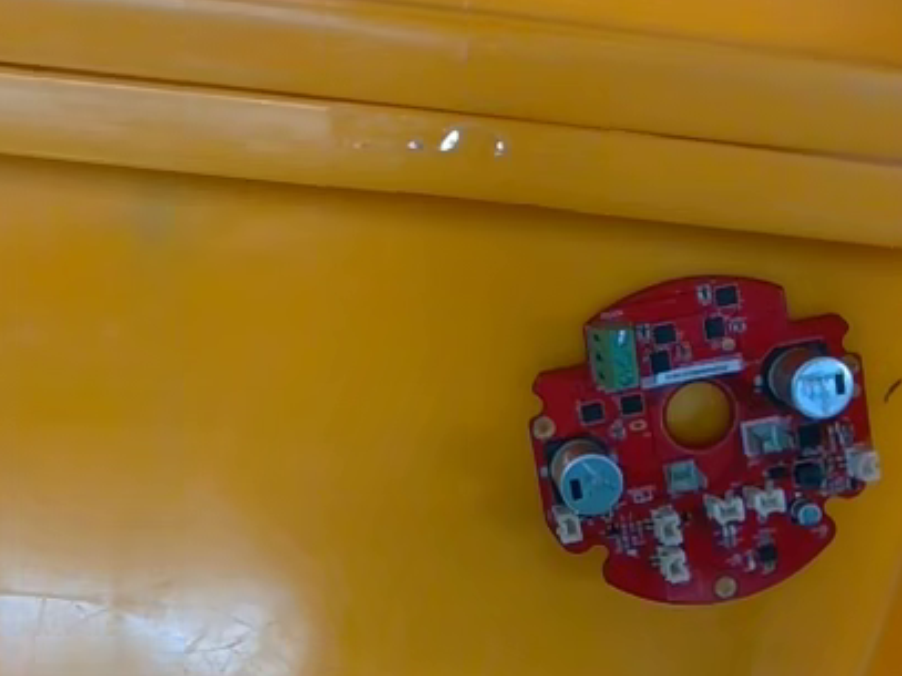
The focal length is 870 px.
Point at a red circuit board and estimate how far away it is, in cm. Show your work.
Location: (781, 473)
Edges: (537, 466), (868, 414)
Size in the image = √((868 - 537)² + (466 - 414)²) = 335 px
True size ≈ 9.0 cm
Distance from the camera = focal length × true size / size in the image = 870 × 9.0 / 335 = 23.4 cm
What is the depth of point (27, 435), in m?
0.238
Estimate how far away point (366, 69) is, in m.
0.151
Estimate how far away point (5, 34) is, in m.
0.147
